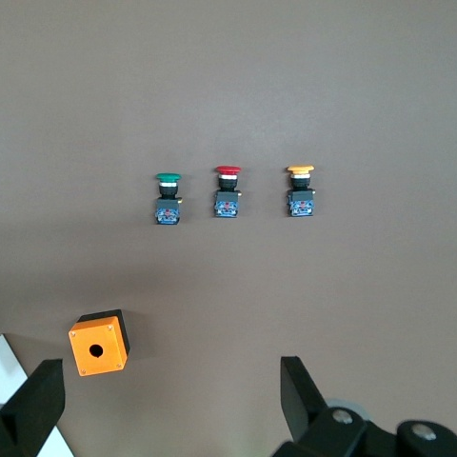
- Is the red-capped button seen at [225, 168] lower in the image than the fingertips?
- No.
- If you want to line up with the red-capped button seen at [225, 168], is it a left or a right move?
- Right.
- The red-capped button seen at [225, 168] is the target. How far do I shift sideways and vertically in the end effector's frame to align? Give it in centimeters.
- 5.9 cm right / 10.6 cm up.
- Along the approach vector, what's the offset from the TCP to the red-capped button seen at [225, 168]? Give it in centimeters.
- 41.7 cm.
